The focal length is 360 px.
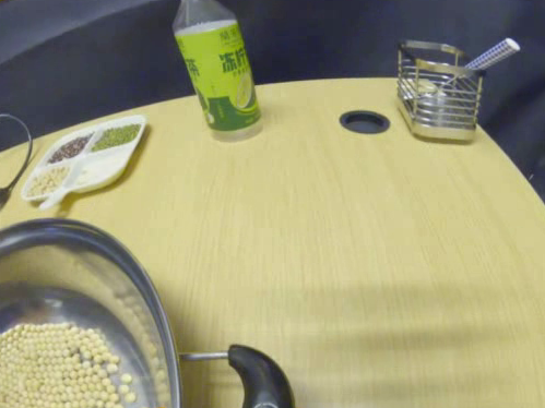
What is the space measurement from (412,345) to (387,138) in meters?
0.251

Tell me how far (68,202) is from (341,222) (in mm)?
298

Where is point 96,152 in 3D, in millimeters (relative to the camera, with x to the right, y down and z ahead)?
(-215, -84, 397)

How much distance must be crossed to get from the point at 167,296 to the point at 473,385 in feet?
0.722

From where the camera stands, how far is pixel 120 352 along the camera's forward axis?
0.175 meters

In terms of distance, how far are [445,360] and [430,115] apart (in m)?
0.267

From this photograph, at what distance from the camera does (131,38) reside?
529 mm

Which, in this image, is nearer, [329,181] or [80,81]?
[329,181]

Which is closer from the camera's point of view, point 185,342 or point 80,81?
point 185,342

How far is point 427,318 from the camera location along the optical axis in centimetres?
19.7

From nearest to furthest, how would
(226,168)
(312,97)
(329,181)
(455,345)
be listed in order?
(455,345)
(329,181)
(226,168)
(312,97)

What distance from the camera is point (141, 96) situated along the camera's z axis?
2.000 ft

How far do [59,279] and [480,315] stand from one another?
0.282 meters

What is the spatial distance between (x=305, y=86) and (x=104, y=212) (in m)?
0.341

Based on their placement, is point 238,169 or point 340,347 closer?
point 340,347

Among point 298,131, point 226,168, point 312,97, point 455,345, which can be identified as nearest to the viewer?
point 455,345

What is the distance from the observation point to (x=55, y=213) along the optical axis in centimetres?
34.2

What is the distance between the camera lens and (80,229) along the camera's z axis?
177mm

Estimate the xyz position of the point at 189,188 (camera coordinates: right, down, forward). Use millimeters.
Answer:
(-80, -19, 333)

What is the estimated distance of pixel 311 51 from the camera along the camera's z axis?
0.579 m

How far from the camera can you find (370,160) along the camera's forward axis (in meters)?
0.330

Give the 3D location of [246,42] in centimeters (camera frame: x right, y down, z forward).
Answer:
(-3.4, -33.3, 56.4)

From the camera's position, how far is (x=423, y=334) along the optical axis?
18.9 cm
